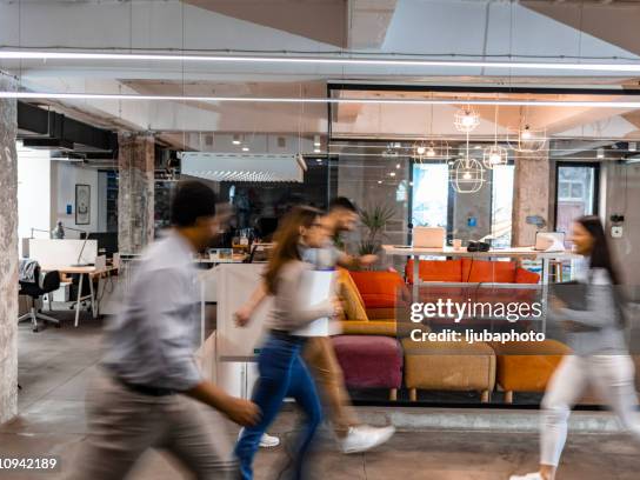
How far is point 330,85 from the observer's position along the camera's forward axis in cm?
518

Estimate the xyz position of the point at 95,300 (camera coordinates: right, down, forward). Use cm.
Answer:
(-353, 95, 1008)

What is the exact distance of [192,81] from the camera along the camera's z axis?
5.33m

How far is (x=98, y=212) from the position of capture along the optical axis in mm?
12174

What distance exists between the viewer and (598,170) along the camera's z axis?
8680mm

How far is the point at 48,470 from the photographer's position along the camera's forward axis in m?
3.98

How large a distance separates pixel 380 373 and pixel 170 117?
4.10 m

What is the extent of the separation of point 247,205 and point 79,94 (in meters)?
7.25

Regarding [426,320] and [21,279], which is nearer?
[426,320]

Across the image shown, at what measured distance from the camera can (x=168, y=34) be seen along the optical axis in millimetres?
5027

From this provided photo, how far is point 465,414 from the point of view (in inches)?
190

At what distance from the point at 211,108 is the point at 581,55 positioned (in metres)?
4.64

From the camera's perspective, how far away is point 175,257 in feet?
6.96

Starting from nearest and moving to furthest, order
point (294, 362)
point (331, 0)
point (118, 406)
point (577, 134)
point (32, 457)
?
1. point (118, 406)
2. point (294, 362)
3. point (32, 457)
4. point (331, 0)
5. point (577, 134)

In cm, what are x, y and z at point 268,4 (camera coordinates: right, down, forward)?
(-40, -186, 504)

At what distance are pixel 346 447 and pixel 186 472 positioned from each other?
1.99 m

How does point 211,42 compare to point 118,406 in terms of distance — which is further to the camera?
point 211,42

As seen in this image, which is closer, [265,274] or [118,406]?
[118,406]

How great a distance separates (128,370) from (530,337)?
365 cm

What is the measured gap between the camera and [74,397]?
18.4ft

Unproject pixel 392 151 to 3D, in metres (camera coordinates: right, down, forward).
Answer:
(0.99, -1.22, 8.71)

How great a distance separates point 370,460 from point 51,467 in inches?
79.3

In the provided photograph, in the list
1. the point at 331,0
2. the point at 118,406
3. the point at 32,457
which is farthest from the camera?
the point at 331,0
